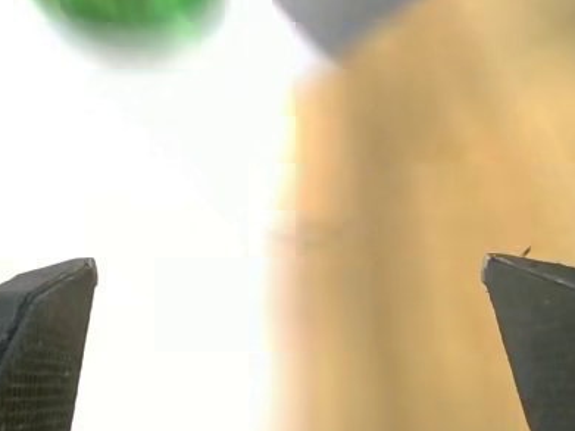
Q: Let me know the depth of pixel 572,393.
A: 7.8 centimeters
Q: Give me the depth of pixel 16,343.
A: 6.7 centimeters
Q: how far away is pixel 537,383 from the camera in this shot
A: 8.9 centimeters
